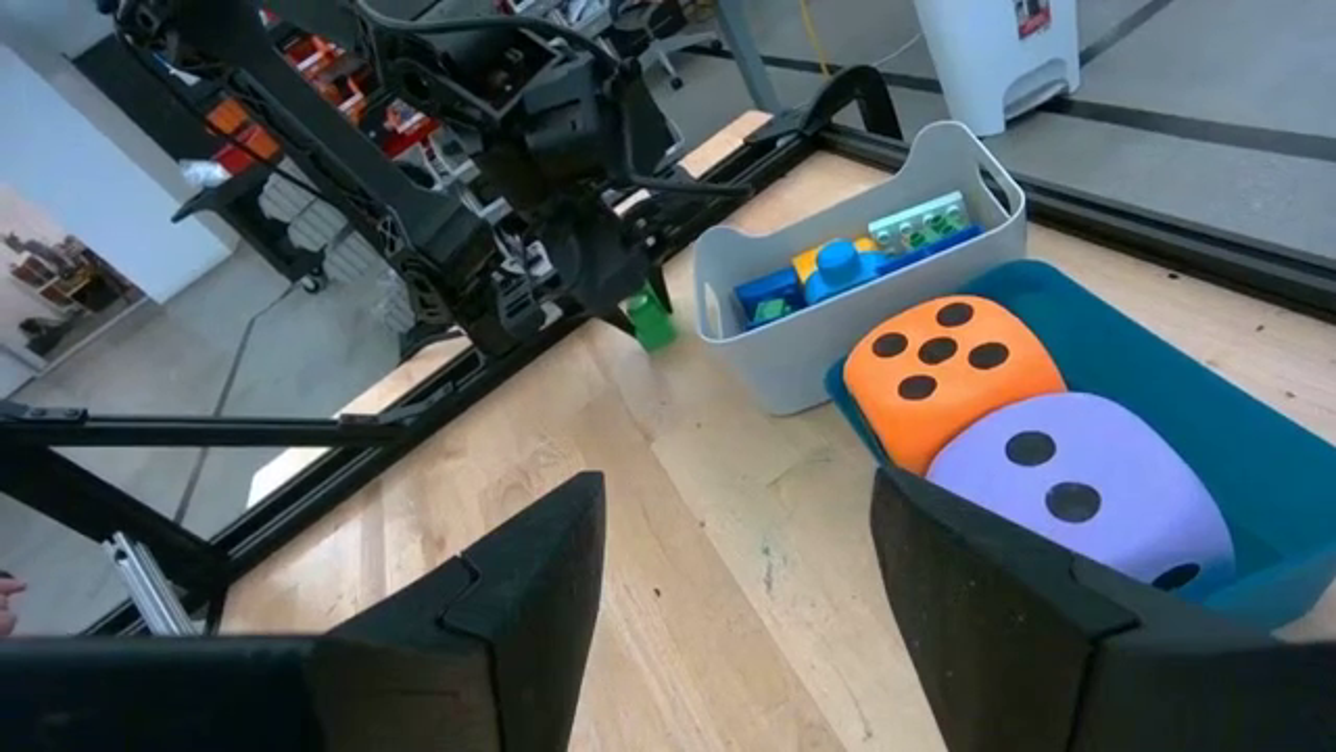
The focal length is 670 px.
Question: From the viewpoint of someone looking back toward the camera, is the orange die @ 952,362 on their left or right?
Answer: left

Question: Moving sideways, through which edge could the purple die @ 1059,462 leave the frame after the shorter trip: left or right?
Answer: right

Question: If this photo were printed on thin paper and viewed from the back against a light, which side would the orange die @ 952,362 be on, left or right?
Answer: left

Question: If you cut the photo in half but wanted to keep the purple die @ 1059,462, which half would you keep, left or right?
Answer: right

